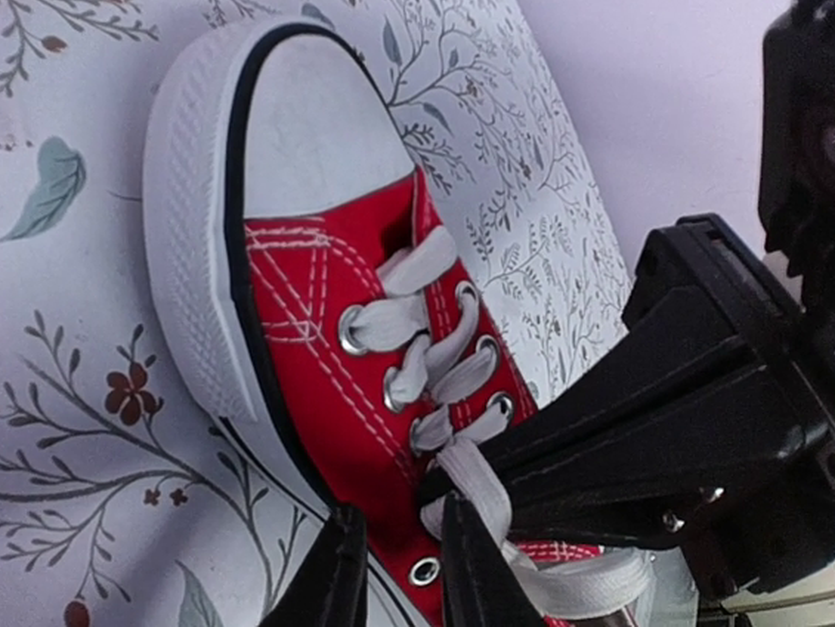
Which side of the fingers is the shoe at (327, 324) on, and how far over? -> Left 1.4 cm
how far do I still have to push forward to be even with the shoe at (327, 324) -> 1.5 cm
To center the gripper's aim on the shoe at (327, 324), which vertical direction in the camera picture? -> Up
